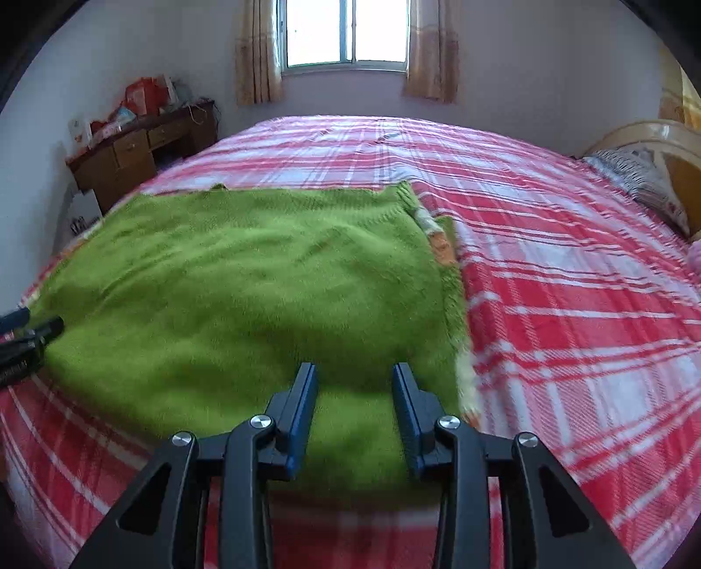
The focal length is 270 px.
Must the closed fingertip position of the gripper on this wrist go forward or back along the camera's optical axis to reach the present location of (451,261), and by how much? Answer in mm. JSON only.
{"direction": "forward", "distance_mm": 24}

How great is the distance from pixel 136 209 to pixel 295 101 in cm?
194.5

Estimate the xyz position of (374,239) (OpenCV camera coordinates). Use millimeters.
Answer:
(15, -45, 192)

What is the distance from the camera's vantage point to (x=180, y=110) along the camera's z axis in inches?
48.35

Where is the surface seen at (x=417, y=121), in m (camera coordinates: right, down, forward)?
(0.269, -0.757, 0.927)

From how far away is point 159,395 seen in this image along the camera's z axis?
0.329 feet

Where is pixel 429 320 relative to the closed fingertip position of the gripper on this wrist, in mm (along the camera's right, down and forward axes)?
(37, -27, 0)

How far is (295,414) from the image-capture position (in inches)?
3.23

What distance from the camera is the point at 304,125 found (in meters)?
0.80

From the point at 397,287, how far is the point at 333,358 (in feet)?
0.18

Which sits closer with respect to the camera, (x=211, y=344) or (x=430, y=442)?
(x=430, y=442)

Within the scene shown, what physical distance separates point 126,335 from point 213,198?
213 millimetres

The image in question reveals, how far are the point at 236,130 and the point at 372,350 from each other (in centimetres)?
238.4

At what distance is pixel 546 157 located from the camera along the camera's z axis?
27.78 inches

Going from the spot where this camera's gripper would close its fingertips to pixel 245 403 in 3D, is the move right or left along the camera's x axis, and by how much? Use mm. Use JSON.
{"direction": "left", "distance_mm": 49}

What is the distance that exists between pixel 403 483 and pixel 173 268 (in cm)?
19.5

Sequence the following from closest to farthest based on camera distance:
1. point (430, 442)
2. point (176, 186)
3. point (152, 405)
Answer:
point (430, 442) < point (152, 405) < point (176, 186)

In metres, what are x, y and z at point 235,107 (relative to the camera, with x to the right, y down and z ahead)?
(-0.948, -1.573, 1.602)

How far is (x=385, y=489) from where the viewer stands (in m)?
0.09

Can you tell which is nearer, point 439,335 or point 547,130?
point 439,335

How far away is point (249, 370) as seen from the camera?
118mm

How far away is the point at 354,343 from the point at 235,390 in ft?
0.20

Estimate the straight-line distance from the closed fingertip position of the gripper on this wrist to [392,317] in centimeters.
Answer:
3.4

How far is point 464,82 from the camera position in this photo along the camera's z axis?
1.32 m

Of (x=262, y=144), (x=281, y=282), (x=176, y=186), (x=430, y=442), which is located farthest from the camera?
(x=262, y=144)

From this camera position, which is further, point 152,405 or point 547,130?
point 547,130

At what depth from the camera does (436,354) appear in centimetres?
11.7
